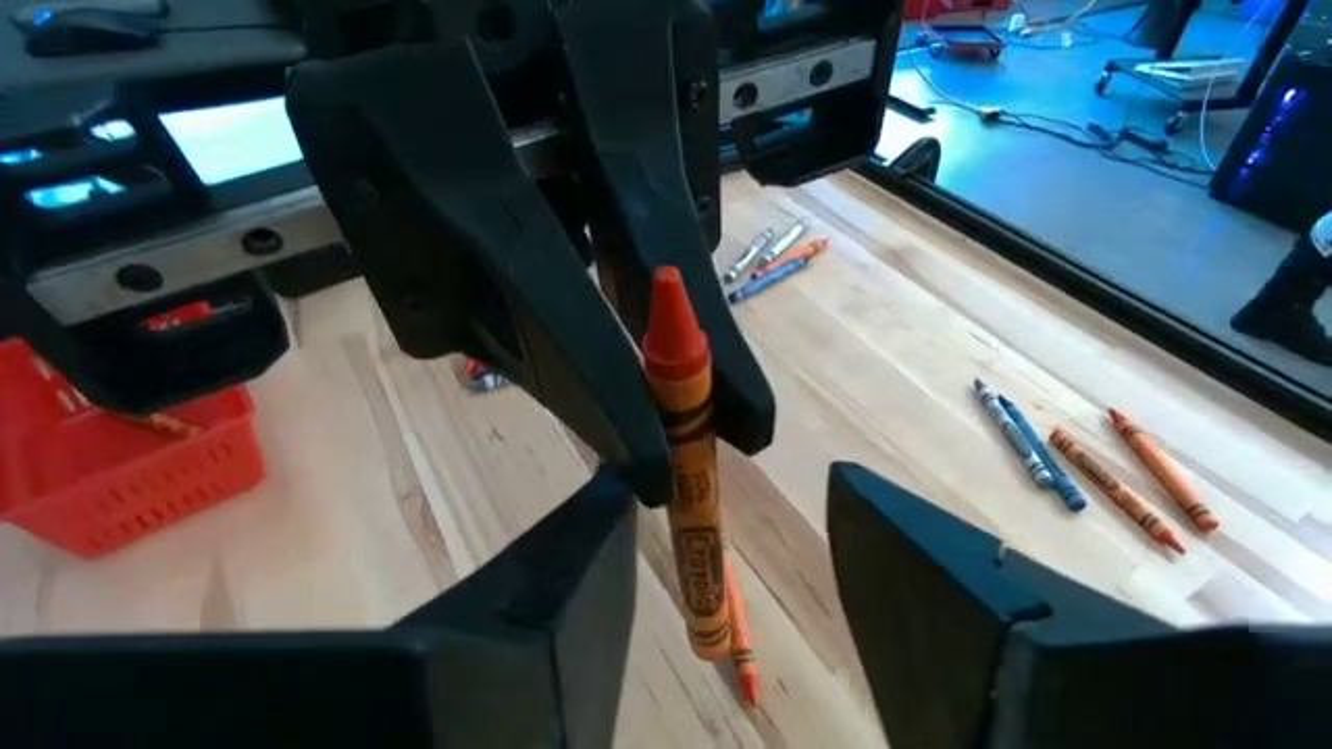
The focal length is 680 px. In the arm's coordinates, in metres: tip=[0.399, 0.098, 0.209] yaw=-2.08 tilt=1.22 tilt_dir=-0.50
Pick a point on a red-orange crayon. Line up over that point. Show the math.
Red-orange crayon: pixel (677, 354)
Where the gripper would land: (745, 487)
Error right in the image: about -0.009 m
Error up in the image: about -0.004 m
Image right, in the arm's axes = (cos(yaw), sin(yaw)) = (cos(-2.08), sin(-2.08)) = (-0.487, -0.873)
Image up, in the arm's axes = (-sin(yaw), cos(yaw)) = (0.873, -0.487)
Move = error right * image right + error up * image up = -0.009 * (-0.487, -0.873) + (-0.004) * (0.873, -0.487) = (0.001, 0.010) m
New position = tip + move = (0.399, 0.098) + (0.001, 0.010) = (0.400, 0.108) m
Length of the move = sqrt(0.001^2 + 0.010^2) = 0.010 m
Lined up already (within 0.02 m)? 0.010 < 0.02, so yes
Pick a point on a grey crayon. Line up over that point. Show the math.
Grey crayon: pixel (1037, 471)
Where the gripper would land: (745, 487)
Error right in the image: about 0.190 m
Error up in the image: about 0.191 m
Image right, in the arm's axes = (cos(yaw), sin(yaw)) = (cos(-2.08), sin(-2.08)) = (-0.487, -0.873)
Image up, in the arm's axes = (-sin(yaw), cos(yaw)) = (0.873, -0.487)
Move = error right * image right + error up * image up = 0.190 * (-0.487, -0.873) + 0.191 * (0.873, -0.487) = (0.074, -0.259) m
New position = tip + move = (0.399, 0.098) + (0.074, -0.259) = (0.473, -0.161) m
Length of the move = sqrt(0.074^2 + (-0.259)^2) = 0.269 m
Lined up already (within 0.02 m)? 0.269 >= 0.02, so no
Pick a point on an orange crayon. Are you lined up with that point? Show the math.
Orange crayon: pixel (1145, 446)
Where the gripper would land: (745, 487)
Error right in the image: about 0.265 m
Error up in the image: about 0.211 m
Image right, in the arm's axes = (cos(yaw), sin(yaw)) = (cos(-2.08), sin(-2.08)) = (-0.487, -0.873)
Image up, in the arm's axes = (-sin(yaw), cos(yaw)) = (0.873, -0.487)
Move = error right * image right + error up * image up = 0.265 * (-0.487, -0.873) + 0.211 * (0.873, -0.487) = (0.055, -0.334) m
New position = tip + move = (0.399, 0.098) + (0.055, -0.334) = (0.454, -0.236) m
Length of the move = sqrt(0.055^2 + (-0.334)^2) = 0.338 m
Lined up (within 0.02 m)? 0.338 >= 0.02, so no
